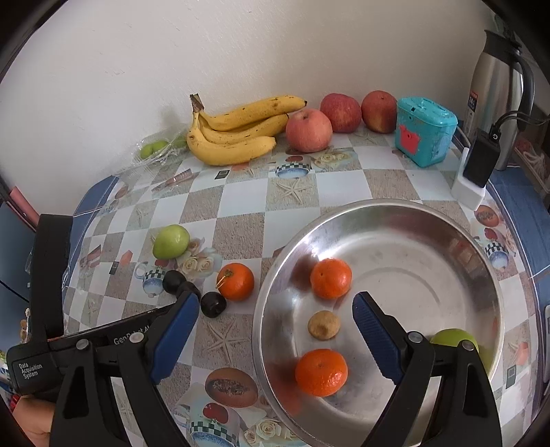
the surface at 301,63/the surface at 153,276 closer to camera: the surface at 153,276
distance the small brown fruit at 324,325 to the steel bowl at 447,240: 0.154 metres
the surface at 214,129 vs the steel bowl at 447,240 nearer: the steel bowl at 447,240
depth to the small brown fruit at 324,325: 0.155 metres
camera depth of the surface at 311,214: 0.242 metres
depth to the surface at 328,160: 0.290 metres
